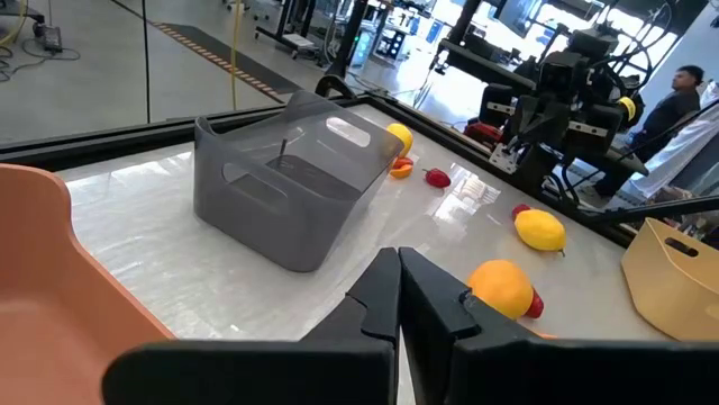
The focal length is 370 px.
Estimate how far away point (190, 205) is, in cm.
31.4
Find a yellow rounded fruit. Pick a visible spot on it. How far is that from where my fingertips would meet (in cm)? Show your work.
Where the fingertips would meet: at (396, 269), depth ~ 11.0 cm
Yellow rounded fruit: at (498, 281), depth ~ 30.5 cm
Forward = object depth - fingertip depth = 30.5 - 11.0 = 19.5 cm
Right of the fingertips ~ 10.4 cm
Down from the fingertips ~ 4.4 cm
Straight-line distance = sqrt(forward**2 + right**2 + down**2) = sqrt(19.5**2 + 10.4**2 + 4.4**2) = 22.5 cm
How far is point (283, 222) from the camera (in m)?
0.271
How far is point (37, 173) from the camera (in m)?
0.171
